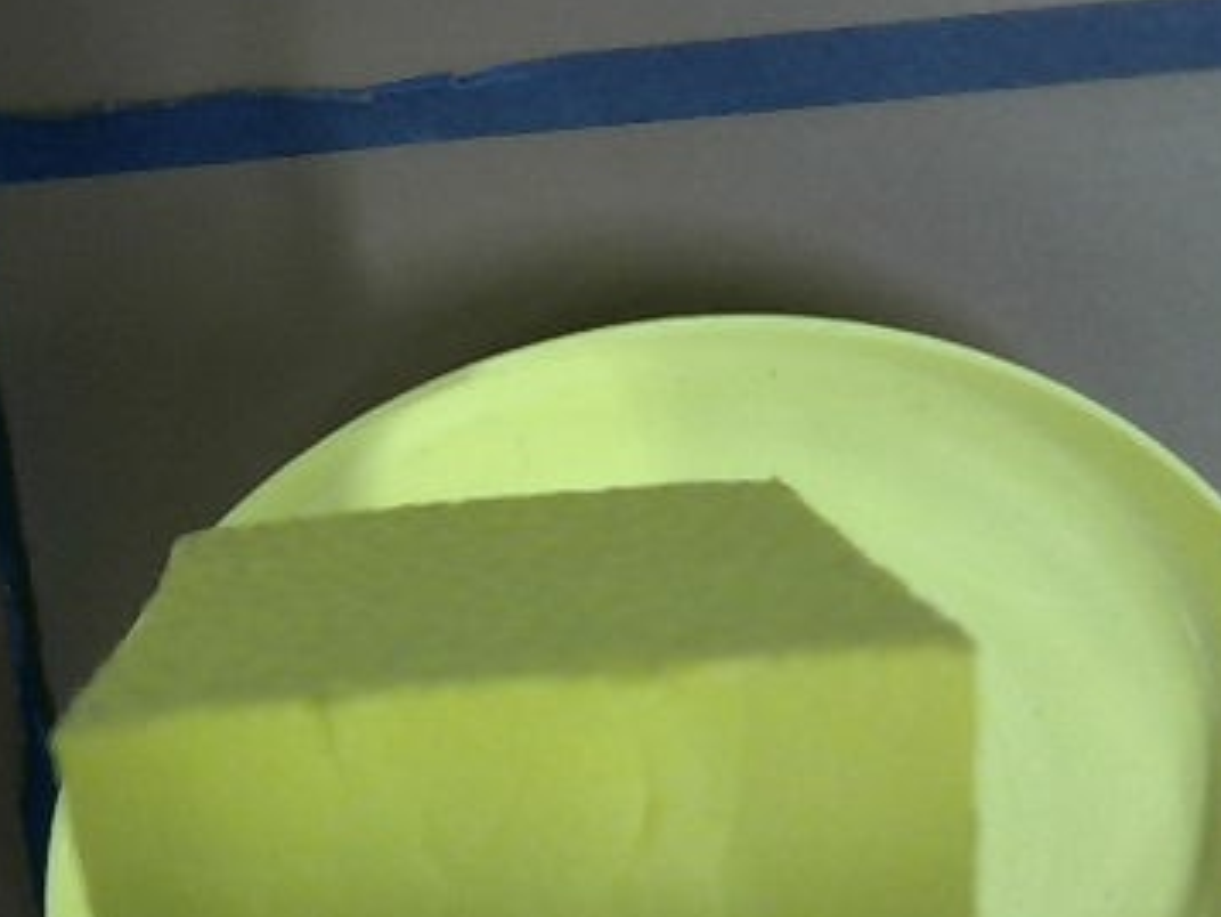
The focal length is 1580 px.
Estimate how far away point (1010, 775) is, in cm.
25.2
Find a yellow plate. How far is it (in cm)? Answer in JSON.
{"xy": [1171, 833], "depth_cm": 25.5}
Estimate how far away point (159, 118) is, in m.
0.223
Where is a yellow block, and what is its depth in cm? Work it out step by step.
Position in the image: (518, 826)
Edges: (76, 821), (973, 821)
Apparent span = 973 - 76 = 897 px
Physical span ≈ 6.0 cm
Distance from the camera = focal length · physical span / apparent span = 1580 · 6.0 / 897 = 10.6 cm
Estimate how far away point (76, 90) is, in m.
0.222
